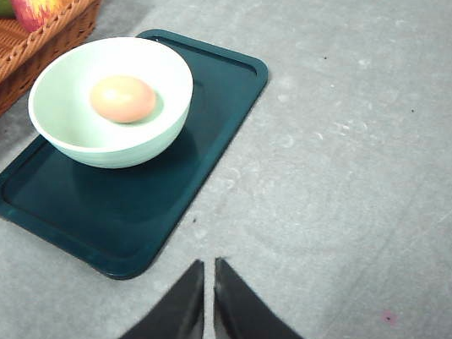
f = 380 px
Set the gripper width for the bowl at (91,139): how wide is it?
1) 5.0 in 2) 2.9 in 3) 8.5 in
1
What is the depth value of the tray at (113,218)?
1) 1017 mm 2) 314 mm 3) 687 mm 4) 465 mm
2
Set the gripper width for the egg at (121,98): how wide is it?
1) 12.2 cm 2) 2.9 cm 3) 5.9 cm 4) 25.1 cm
3
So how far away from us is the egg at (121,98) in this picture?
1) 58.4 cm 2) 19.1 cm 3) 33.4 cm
3
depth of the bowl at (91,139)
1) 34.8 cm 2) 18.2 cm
1
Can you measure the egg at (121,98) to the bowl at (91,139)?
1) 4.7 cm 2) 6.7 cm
1
